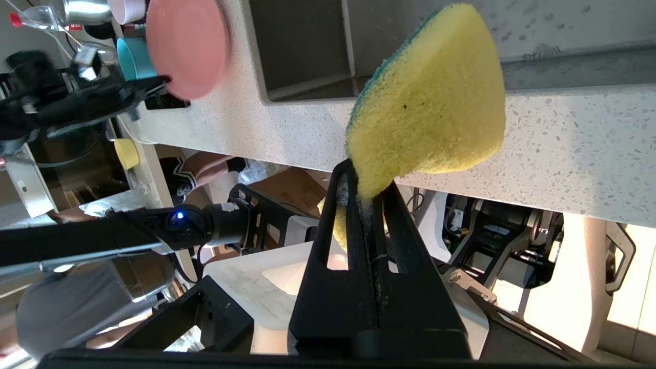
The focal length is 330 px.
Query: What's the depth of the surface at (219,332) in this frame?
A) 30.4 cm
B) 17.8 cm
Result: A
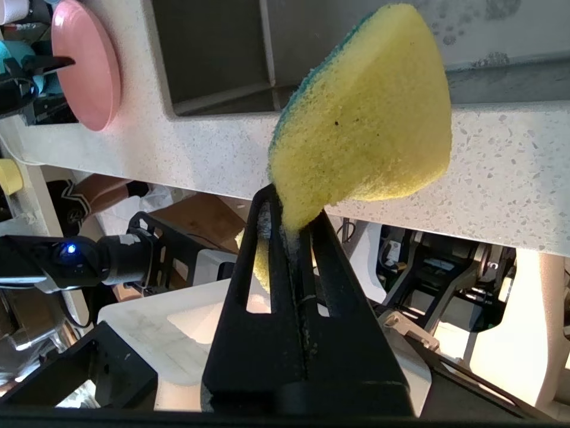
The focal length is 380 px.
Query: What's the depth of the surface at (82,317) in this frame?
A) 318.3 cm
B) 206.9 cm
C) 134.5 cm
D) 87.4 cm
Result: C
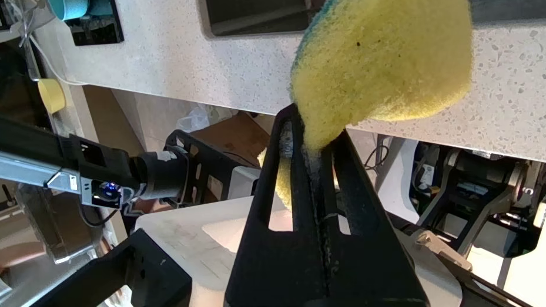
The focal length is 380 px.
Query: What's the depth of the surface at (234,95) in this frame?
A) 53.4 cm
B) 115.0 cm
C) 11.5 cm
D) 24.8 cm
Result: A
